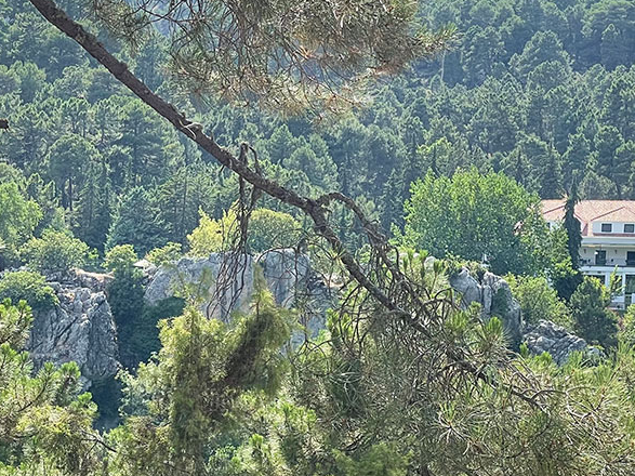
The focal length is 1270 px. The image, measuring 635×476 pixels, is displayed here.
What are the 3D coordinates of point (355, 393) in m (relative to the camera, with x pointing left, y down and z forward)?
(-0.26, 1.08, 8.81)

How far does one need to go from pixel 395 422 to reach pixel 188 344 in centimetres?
222

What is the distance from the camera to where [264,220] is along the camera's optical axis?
31.4 feet

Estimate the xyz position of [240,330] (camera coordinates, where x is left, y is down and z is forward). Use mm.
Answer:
(565, 685, 9412)

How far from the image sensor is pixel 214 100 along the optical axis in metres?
7.89

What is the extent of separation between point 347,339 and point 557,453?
4.88 ft

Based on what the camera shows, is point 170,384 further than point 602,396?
Yes

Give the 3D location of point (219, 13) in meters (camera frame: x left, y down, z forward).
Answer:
(0.52, -1.19, 6.96)

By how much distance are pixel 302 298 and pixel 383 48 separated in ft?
6.41

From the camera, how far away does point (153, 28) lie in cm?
758

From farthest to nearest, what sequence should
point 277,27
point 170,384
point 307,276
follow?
point 170,384 > point 307,276 > point 277,27

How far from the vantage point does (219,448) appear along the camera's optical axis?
32.9ft

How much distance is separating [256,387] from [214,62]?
3.08 metres

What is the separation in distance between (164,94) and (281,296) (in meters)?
1.61

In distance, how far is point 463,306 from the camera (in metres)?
8.17

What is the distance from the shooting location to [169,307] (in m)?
77.9

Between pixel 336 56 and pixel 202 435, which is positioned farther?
pixel 202 435

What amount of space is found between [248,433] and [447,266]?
103 inches

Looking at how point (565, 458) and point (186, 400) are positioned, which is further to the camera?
point (186, 400)

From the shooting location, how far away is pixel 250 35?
6.82m

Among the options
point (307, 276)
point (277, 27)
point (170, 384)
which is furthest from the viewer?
point (170, 384)

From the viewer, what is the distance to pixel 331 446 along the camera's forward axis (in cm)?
1006

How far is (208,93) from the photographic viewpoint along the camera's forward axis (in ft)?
25.5
